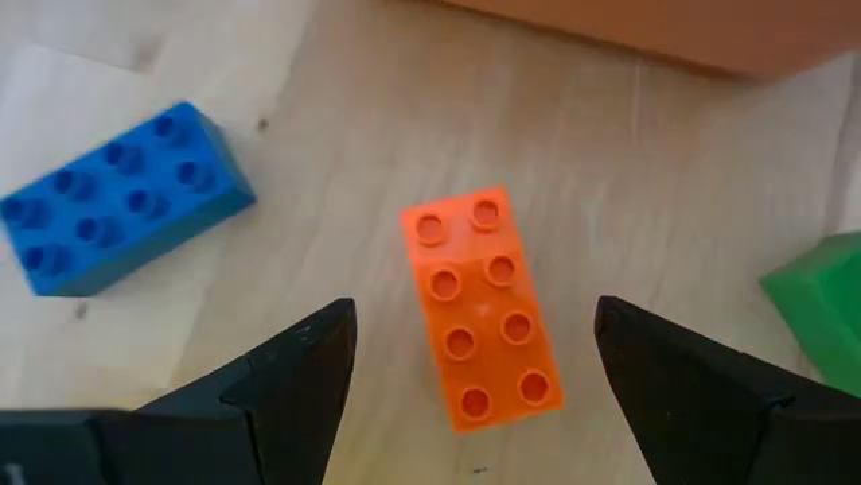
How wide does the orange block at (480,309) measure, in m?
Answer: 0.030 meters
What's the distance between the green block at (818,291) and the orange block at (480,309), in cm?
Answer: 9.6 centimeters
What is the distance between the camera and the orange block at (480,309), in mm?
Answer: 117 millimeters
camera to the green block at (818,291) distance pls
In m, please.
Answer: 0.122 meters
